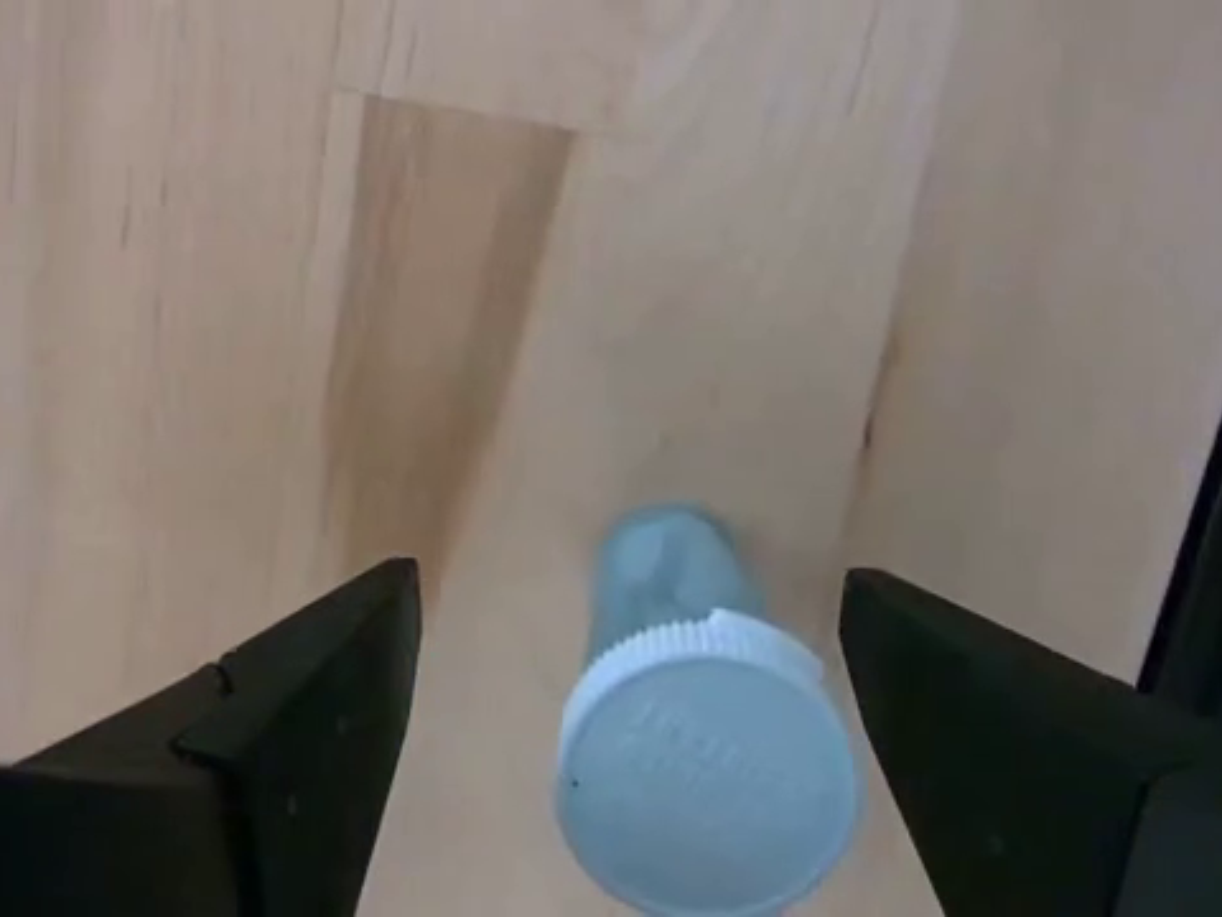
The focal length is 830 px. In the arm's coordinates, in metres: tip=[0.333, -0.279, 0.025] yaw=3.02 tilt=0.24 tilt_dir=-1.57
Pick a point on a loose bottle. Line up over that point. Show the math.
Loose bottle: pixel (698, 727)
Spot straight below the gripper: (645, 608)
Gap right in the image ≈ 0.004 m
Gap up in the image ≈ -0.002 m
Image right, in the arm's axes = (cos(yaw), sin(yaw)) = (cos(3.02), sin(3.02)) = (-0.993, 0.121)
Image up, in the arm's axes = (-sin(yaw), cos(yaw)) = (-0.121, -0.993)
Move = gap right × image right + gap up × image up = 0.004 × (-0.993, 0.121) + (-0.002) × (-0.121, -0.993) = (-0.004, 0.002) m
Goal = tip + move = (0.333, -0.279) + (-0.004, 0.002) = (0.329, -0.277) m
Length of the move = √((-0.004)² + 0.002²) = 0.004 m
Lined up before the move (within 0.02 m)? 0.004 < 0.02, so yes
